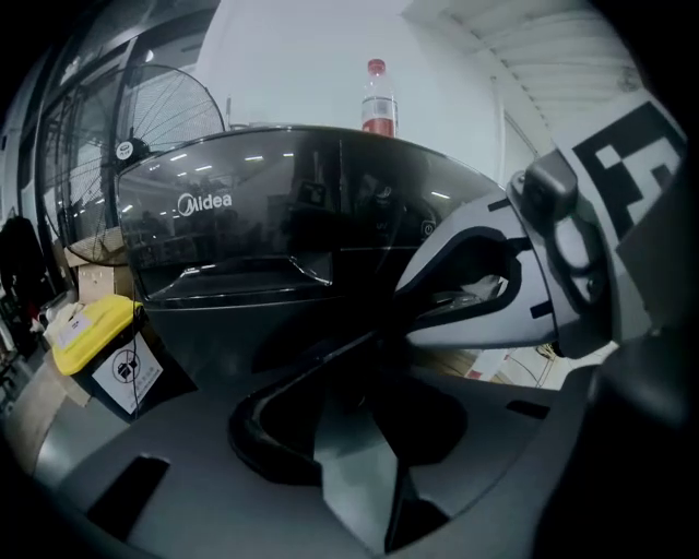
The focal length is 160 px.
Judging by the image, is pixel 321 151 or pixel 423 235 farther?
pixel 423 235

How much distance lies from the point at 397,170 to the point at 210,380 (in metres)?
0.31

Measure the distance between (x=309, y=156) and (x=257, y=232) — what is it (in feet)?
0.21

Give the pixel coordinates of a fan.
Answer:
[143, 99]

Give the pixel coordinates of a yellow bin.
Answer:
(99, 340)

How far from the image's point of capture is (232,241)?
107 mm

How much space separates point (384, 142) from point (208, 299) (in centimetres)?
19.7

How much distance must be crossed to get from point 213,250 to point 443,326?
174mm

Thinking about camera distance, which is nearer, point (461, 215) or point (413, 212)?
point (461, 215)

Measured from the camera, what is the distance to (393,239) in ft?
0.47

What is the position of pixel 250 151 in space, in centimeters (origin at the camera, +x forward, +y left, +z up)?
(8.4, 6.5, 8.6)

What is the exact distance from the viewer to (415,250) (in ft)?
0.50

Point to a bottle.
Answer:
(379,99)

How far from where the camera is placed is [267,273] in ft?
0.41

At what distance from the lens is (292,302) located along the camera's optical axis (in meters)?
0.14

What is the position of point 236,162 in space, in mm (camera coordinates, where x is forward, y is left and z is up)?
(84, 75, 80)

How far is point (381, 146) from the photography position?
0.347ft

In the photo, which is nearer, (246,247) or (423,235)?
(246,247)

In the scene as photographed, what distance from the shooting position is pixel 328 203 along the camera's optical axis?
11.5cm

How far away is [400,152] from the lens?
0.363 feet
